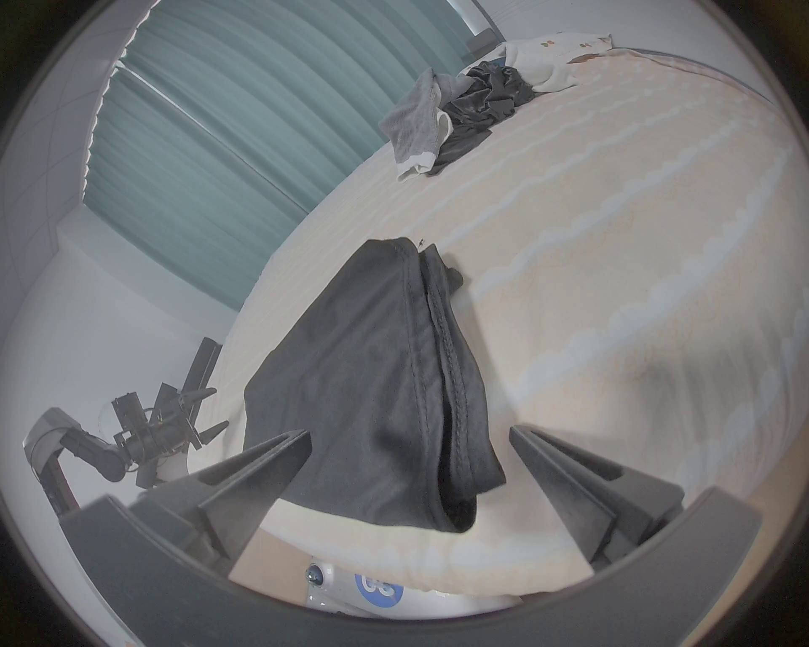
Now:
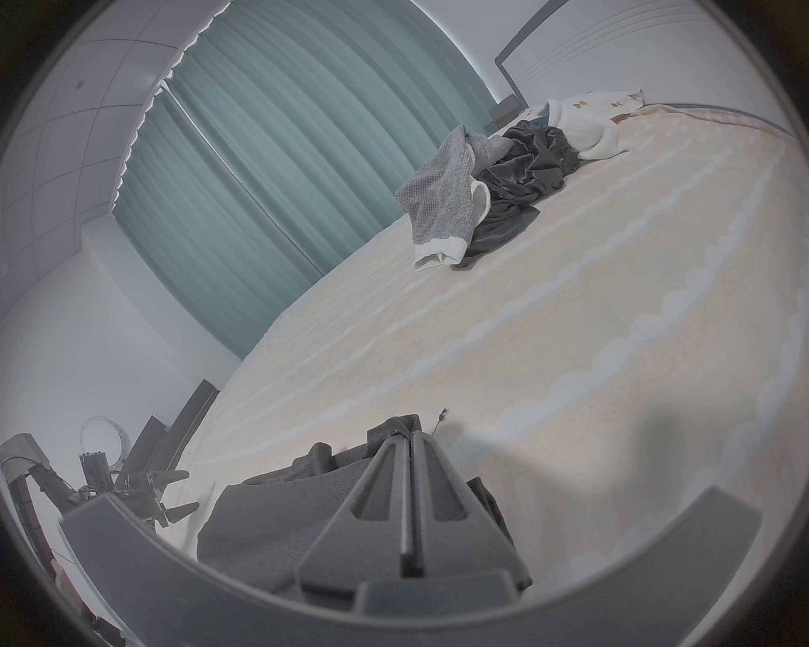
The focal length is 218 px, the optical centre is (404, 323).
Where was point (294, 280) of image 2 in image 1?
[279, 223]
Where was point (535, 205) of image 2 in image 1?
[490, 128]
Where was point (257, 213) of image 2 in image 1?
[234, 162]
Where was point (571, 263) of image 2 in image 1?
[500, 160]
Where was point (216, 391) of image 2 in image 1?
[219, 344]
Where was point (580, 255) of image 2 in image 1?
[507, 155]
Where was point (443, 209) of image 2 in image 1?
[418, 133]
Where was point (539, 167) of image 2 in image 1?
[494, 98]
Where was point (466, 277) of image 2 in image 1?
[436, 179]
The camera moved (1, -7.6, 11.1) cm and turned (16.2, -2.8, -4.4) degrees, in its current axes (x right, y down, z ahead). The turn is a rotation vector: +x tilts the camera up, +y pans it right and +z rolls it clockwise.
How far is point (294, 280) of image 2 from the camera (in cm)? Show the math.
Same point in image 1: (279, 223)
Lens distortion: too large to triangulate
Depth by eye ~ 166.2 cm
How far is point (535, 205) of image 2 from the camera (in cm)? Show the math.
Same point in image 1: (490, 128)
Lens distortion: too large to triangulate
Depth by eye ~ 25.3 cm
